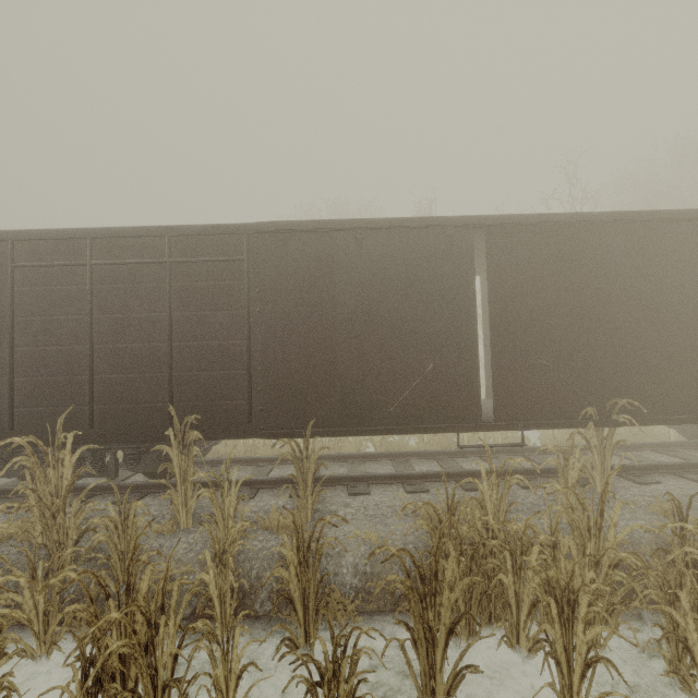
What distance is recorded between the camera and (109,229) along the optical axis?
595 cm

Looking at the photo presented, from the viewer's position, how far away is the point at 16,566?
184 inches

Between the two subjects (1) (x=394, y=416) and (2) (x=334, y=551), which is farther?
(1) (x=394, y=416)

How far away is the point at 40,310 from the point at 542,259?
863cm

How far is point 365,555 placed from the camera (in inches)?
185

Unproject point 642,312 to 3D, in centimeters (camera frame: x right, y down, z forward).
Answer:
(509, -63, 604)

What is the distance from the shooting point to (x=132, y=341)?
593 centimetres

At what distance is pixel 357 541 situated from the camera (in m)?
4.92

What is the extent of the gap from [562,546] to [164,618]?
12.9 feet

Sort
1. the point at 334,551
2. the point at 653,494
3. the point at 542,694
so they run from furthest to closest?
the point at 653,494 > the point at 334,551 > the point at 542,694

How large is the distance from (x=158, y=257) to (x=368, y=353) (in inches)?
156

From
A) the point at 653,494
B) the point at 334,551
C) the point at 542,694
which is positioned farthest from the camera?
the point at 653,494

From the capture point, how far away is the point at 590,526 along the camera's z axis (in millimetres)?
4000

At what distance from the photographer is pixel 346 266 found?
19.6 feet

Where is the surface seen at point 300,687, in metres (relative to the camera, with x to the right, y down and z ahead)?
(-0.51, 3.58, 3.69)

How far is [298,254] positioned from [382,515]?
4.55 meters

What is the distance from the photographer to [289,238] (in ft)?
19.8

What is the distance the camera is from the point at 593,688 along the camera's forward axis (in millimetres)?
3557

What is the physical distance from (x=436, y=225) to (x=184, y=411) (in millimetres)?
5299

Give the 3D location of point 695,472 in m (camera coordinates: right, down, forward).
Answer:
(6.50, 2.32, 6.55)

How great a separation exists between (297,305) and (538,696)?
5.64m

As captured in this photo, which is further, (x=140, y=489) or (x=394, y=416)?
(x=140, y=489)

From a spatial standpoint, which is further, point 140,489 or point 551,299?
point 140,489
